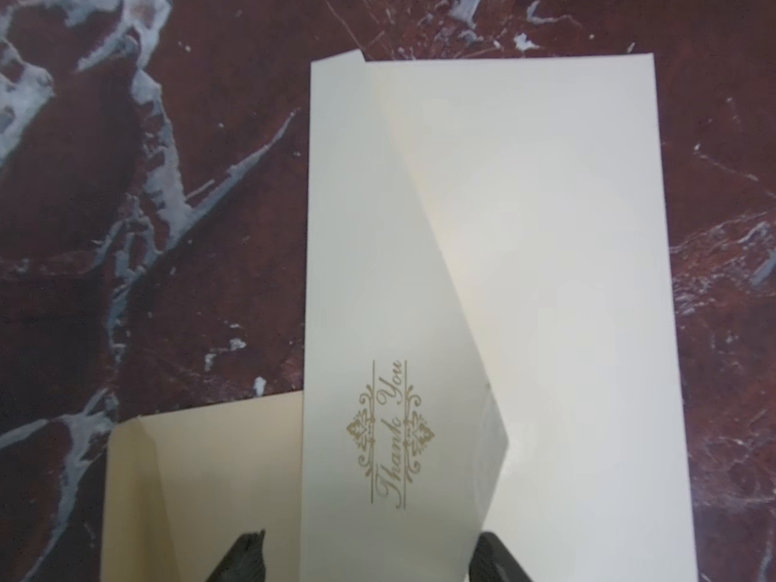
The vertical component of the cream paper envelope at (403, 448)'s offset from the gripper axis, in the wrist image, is 0.2 cm up.
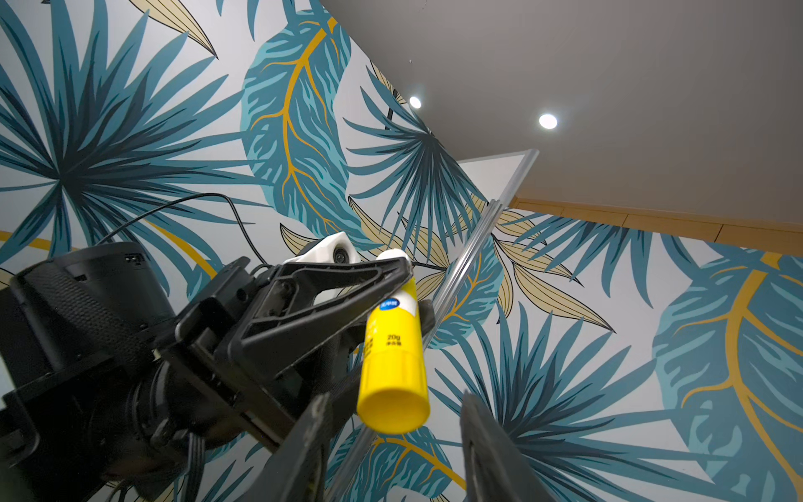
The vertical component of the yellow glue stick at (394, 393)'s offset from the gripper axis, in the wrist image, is 0.6 cm up.
